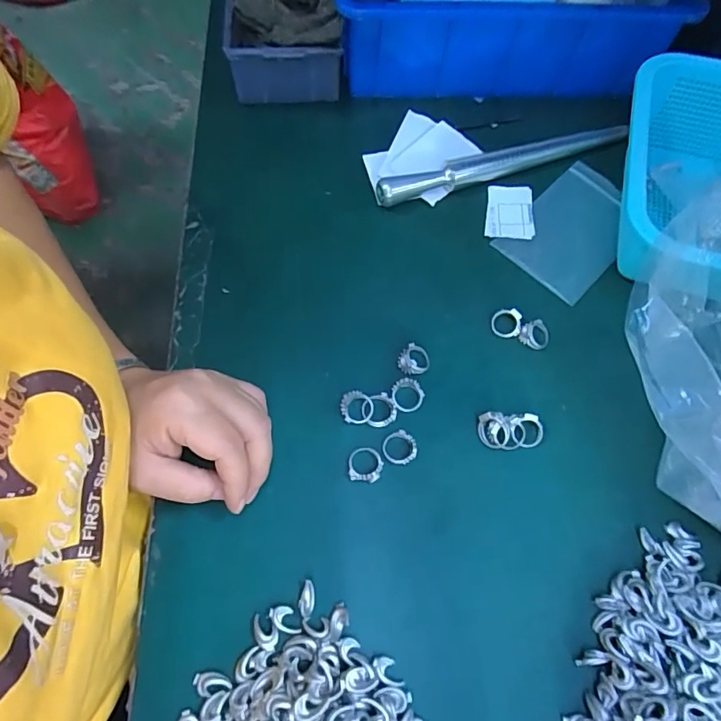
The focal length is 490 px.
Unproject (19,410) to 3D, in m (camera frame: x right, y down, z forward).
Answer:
(-0.132, 0.019, 0.188)

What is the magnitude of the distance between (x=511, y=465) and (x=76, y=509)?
0.250 meters

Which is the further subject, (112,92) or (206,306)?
(112,92)

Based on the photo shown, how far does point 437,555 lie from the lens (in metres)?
0.301

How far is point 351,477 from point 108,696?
0.190 m

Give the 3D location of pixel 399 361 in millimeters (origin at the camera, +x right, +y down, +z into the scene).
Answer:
(27, 1, 340)

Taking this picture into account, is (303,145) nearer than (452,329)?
No

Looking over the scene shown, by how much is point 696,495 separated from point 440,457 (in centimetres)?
14.9

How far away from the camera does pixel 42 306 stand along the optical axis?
20.6 centimetres

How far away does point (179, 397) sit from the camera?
0.839 ft

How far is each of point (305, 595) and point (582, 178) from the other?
38.5 centimetres

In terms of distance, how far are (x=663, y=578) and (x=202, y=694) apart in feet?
0.892

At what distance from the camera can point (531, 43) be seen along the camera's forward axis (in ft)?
1.307

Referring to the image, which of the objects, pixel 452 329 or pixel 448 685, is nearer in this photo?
pixel 448 685

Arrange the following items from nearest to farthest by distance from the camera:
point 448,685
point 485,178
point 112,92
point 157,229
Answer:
point 448,685, point 485,178, point 157,229, point 112,92

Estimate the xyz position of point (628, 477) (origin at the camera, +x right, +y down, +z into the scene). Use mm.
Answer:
(180, 79, 327)

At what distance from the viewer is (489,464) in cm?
32.2

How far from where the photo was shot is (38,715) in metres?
0.181

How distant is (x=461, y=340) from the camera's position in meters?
0.351

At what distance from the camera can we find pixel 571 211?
0.404 meters

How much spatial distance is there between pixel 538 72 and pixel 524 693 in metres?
0.467

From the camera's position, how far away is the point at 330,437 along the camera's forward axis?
0.322 m

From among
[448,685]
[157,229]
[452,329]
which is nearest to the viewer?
[448,685]
